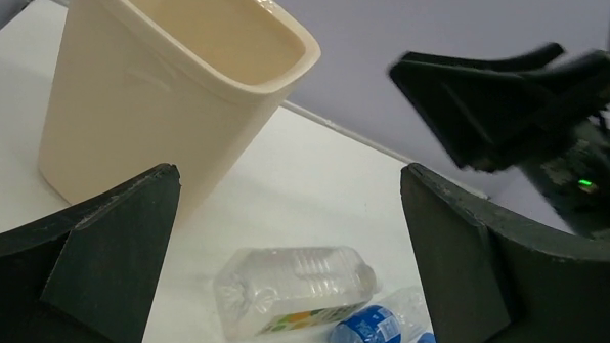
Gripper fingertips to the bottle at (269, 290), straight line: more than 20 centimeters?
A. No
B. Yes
B.
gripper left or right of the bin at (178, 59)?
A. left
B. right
B.
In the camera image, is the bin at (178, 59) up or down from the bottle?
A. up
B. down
A.
